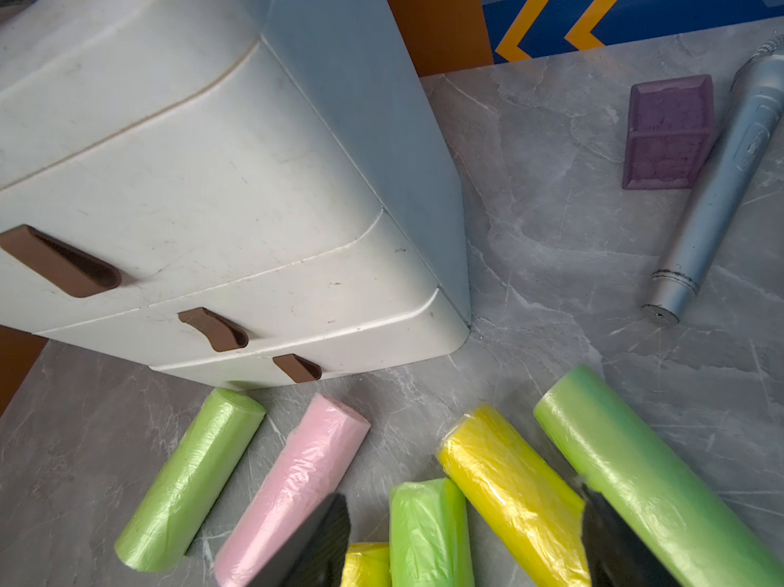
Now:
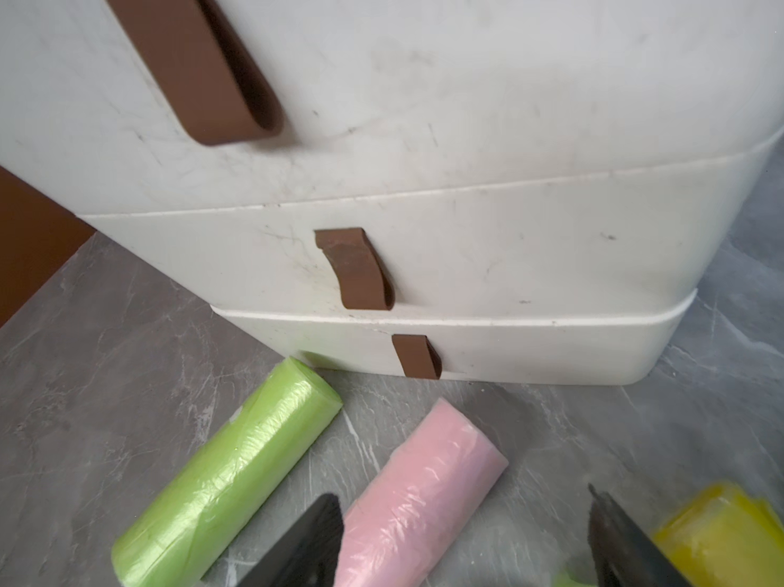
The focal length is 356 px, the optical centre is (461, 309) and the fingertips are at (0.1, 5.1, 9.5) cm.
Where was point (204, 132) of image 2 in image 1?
[76, 294]
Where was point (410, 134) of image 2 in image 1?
[189, 266]
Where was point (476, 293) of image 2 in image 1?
[298, 323]
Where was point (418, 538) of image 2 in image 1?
[305, 486]
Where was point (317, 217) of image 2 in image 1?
[174, 307]
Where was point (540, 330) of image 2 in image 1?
[355, 335]
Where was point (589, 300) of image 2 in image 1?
[365, 313]
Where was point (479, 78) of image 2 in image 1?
[201, 243]
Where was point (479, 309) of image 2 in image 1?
[308, 331]
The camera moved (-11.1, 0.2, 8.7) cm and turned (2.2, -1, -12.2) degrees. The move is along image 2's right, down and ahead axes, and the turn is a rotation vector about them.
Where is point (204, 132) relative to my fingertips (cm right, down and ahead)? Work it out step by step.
Match in image 1: (76, 294)
Lens distortion: small
Corrected for the turn = (76, 294) rotated by (-2.2, 1, 12.2) degrees = (101, 229)
Shift in x = 101 - 204 = -103 px
Pixels from centre = 101 - 461 = -360 px
Depth = (focal length · move right - pixels from centre · move ahead) / shift = (356 · (-11.1) - (-360) · 8.7) / (-103) = (-3951.6 - (-3132)) / (-103) = -819.6 / (-103) = 8.0 cm
Right of the camera ≈ -5.8 cm
Down from the camera ≈ -3.7 cm
From the fingertips = (right, down, depth) - fingertips = (-5.8, -3.7, 8.0) - (0.1, 5.1, 9.5) = (-5.9, -8.8, -1.5) cm
Between the fingers? no
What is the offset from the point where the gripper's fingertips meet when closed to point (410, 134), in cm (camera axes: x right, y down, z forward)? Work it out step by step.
Match in image 1: (189, 266)
Lens distortion: small
Corrected for the turn = (189, 266) rotated by (-2.2, 1, 12.2) degrees = (214, 226)
Shift in x = 214 - 410 = -196 px
Pixels from centre = 214 - 461 = -247 px
Depth = (focal length · move right - pixels from centre · move ahead) / shift = (356 · (-11.1) - (-247) · 8.7) / (-196) = (-3951.6 - (-2148.9)) / (-196) = -1802.7 / (-196) = 9.2 cm
Right of the camera ≈ -1.3 cm
Down from the camera ≈ -4.2 cm
From the fingertips = (right, down, depth) - fingertips = (-1.3, -4.2, 9.2) - (0.1, 5.1, 9.5) = (-1.4, -9.3, -0.3) cm
Between the fingers? no
